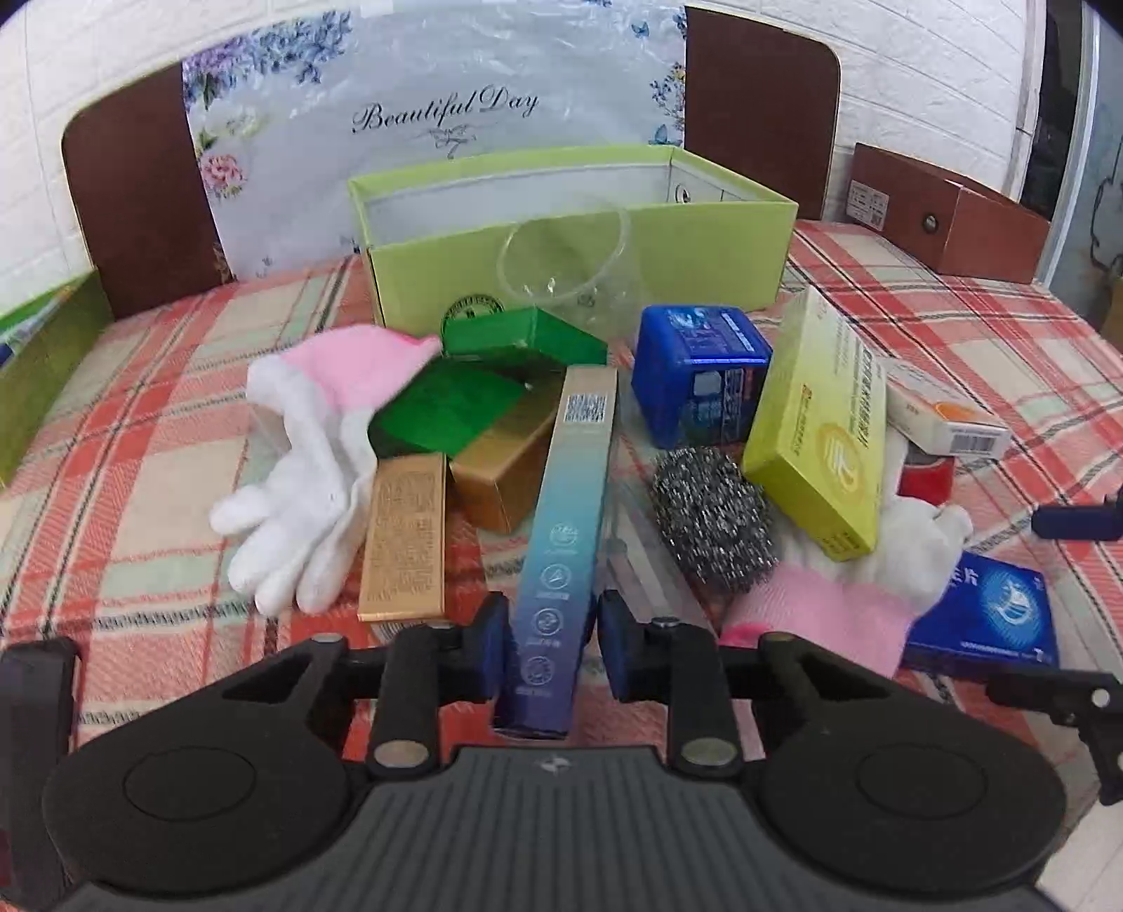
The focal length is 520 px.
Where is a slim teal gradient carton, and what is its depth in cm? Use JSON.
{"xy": [552, 619], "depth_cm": 13.1}
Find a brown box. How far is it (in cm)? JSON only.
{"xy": [941, 217], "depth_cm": 39.9}
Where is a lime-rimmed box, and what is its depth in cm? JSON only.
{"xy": [703, 264], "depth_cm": 29.9}
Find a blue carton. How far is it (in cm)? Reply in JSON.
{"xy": [700, 368], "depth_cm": 21.4}
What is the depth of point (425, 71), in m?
0.35
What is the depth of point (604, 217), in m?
0.25
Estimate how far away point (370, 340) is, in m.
0.25
